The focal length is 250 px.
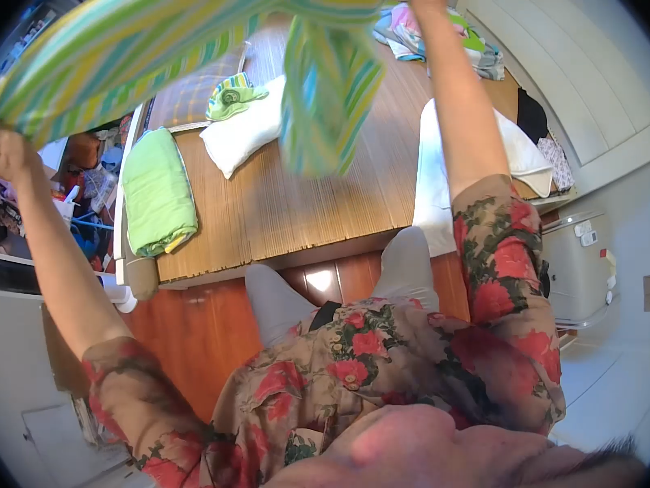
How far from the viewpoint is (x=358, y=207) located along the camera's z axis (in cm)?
75.3

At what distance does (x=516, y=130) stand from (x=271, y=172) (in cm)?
97.2

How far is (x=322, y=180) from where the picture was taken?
775 millimetres

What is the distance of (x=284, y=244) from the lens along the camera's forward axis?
74.6 centimetres

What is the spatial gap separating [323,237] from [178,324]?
95.8 centimetres

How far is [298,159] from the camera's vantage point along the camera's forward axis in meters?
0.582

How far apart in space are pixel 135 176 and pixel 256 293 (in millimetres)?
631

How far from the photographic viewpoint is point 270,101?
0.781m

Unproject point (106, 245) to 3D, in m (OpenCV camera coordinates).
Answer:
(-1.495, -0.008, 1.223)

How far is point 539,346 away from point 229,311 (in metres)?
1.209

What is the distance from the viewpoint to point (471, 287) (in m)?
0.220

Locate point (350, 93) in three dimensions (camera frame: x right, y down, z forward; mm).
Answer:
(61, -368, 531)

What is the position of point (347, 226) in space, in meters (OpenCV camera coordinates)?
(0.068, -0.053, 0.741)

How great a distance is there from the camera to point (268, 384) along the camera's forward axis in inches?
9.81

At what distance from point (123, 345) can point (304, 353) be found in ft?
0.785

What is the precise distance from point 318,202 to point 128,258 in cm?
72.5

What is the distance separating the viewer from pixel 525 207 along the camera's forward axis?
19.2cm

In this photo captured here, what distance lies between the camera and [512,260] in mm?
185
